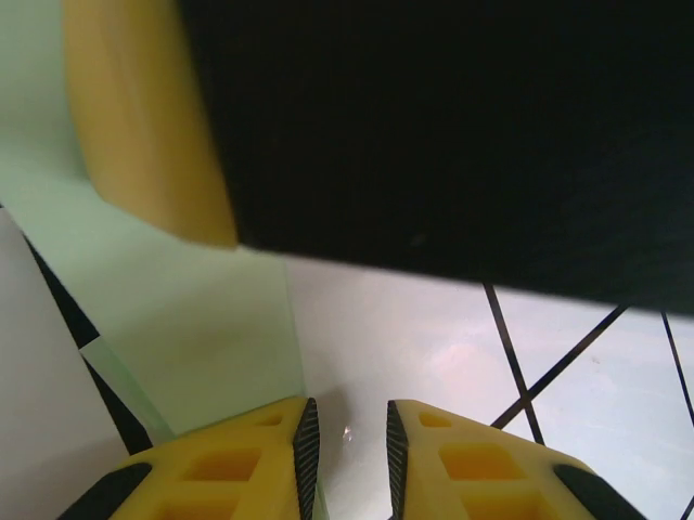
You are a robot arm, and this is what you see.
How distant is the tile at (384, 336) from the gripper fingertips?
2.4 cm.
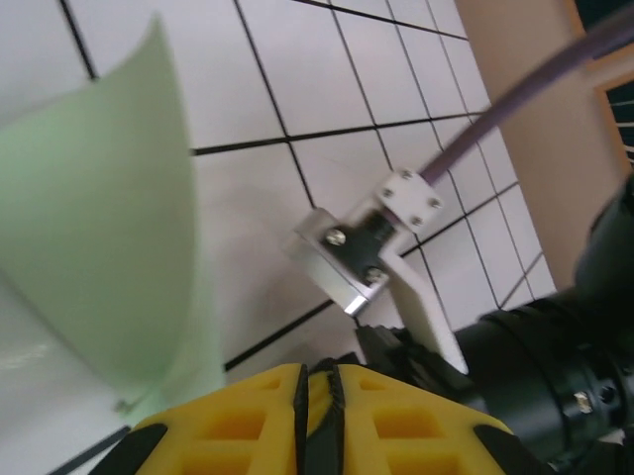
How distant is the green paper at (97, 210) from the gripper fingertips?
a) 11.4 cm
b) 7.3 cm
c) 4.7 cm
a
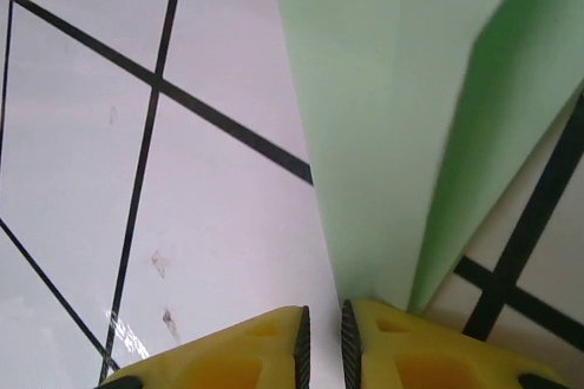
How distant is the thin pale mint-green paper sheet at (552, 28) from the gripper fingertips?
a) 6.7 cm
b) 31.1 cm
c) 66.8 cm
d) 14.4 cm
a
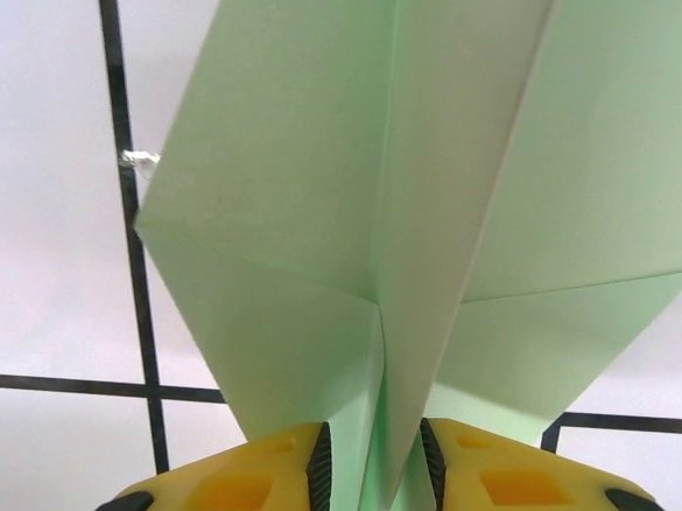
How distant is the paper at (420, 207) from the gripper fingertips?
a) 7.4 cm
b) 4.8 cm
b
